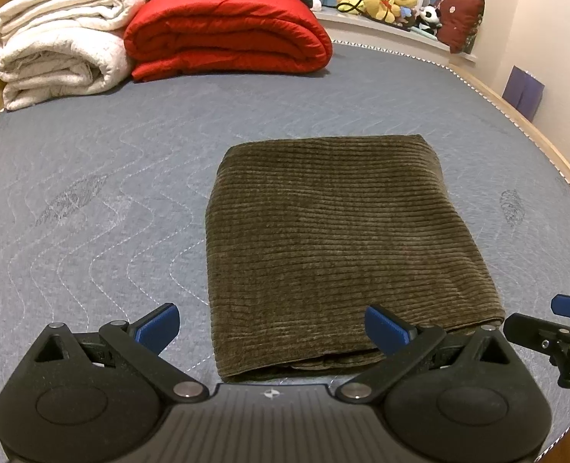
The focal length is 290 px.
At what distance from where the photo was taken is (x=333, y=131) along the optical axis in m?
0.543

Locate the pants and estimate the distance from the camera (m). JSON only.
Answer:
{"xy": [340, 242], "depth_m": 0.280}

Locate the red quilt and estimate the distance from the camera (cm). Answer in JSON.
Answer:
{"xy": [225, 31], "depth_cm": 61.4}

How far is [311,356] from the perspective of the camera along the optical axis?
0.214 m

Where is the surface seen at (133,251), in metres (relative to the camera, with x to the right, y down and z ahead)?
(-0.184, 0.023, 0.317)

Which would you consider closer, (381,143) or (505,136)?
(381,143)

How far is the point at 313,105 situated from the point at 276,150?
1.173 feet

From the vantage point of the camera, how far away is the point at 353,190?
1.053 ft

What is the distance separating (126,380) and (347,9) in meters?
1.774

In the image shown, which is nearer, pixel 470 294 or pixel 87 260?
pixel 470 294

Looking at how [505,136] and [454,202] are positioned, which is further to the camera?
[505,136]

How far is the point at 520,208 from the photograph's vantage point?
469 millimetres

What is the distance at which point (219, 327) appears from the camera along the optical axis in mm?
239

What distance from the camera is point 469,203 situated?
1.463 feet

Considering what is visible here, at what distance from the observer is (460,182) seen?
486 mm

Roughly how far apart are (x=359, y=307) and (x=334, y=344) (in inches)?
1.61

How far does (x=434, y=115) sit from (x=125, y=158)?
772mm

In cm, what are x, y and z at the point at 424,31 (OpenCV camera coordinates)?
(78.4, -111.2, 118.3)

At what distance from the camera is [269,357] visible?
0.702 ft

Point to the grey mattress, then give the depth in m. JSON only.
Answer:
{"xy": [91, 219], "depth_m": 0.344}
